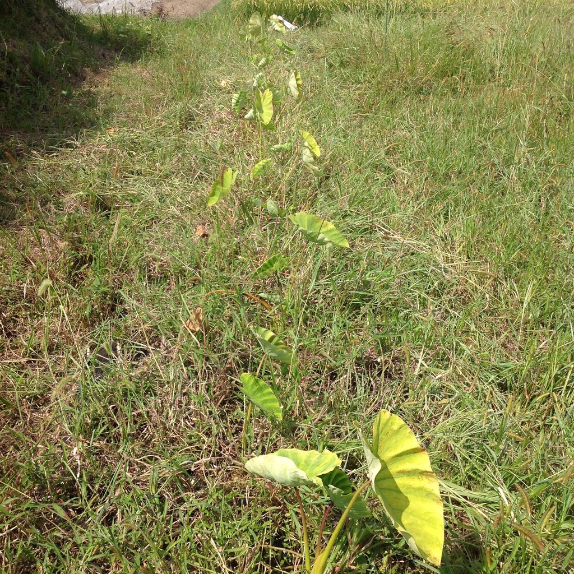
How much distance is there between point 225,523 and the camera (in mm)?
1029

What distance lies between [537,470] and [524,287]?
660mm

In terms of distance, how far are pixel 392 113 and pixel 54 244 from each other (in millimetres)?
1947

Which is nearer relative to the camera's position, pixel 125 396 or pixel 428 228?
pixel 125 396

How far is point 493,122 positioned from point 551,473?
194 cm

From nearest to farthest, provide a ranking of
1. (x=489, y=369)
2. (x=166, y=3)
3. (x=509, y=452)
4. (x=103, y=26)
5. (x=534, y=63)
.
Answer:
1. (x=509, y=452)
2. (x=489, y=369)
3. (x=534, y=63)
4. (x=103, y=26)
5. (x=166, y=3)

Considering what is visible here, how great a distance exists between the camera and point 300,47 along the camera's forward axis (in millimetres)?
3787

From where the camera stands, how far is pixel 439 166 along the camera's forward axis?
7.25 ft

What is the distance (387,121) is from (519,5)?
2.48 metres

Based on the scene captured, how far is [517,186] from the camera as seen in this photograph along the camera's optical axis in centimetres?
206

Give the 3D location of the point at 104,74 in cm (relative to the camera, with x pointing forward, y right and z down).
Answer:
(327, -127, -147)

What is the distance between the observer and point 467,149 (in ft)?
7.63

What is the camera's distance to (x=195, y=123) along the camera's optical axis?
8.77 feet

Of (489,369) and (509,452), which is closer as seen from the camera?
(509,452)

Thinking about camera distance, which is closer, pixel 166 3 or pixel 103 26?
pixel 103 26

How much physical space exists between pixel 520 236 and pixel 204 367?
1.29m

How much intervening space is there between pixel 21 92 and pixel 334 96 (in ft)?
6.03

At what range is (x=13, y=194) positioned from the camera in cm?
202

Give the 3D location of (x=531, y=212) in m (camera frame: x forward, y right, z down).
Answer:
(1.92, 0.99, -0.30)

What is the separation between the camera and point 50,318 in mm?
1504

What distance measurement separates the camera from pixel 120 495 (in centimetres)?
109

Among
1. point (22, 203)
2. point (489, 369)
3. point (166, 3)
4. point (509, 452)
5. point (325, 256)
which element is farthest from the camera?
point (166, 3)

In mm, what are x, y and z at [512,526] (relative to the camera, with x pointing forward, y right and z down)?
(931, 445, 474)
